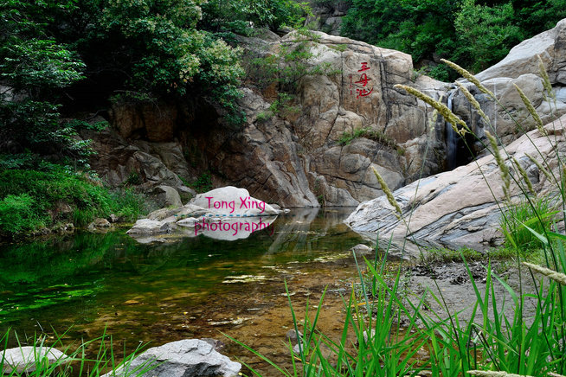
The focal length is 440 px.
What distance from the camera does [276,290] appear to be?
4.07 metres

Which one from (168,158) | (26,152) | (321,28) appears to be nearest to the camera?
(26,152)

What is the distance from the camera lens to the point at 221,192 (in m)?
13.9

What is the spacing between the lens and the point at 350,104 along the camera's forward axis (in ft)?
60.9

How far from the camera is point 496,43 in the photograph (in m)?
19.1

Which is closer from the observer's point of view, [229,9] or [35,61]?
[35,61]

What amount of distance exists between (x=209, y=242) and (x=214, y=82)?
8.93 m

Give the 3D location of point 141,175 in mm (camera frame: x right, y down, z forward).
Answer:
(-4907, -456, 15023)

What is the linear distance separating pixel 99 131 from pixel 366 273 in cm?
1296

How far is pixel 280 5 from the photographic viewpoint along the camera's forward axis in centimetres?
1999

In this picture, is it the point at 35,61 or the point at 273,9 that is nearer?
the point at 35,61

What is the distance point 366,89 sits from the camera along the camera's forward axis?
18.5 meters

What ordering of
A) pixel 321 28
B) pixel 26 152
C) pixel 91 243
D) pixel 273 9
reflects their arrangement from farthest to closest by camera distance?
pixel 321 28, pixel 273 9, pixel 26 152, pixel 91 243

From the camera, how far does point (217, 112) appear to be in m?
17.2

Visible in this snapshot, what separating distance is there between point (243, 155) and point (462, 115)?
791 cm

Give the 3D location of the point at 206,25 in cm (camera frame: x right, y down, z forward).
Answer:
(-306, -641, 1772)

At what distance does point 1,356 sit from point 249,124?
1557 centimetres

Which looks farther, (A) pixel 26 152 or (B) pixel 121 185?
(B) pixel 121 185

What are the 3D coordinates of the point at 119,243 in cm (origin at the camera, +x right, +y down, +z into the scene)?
(-293, 99, 770)

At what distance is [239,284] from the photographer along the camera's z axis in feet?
14.5

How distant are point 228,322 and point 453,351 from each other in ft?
7.51

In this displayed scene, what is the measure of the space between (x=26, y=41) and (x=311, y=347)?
9357mm

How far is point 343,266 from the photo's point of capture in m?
5.05
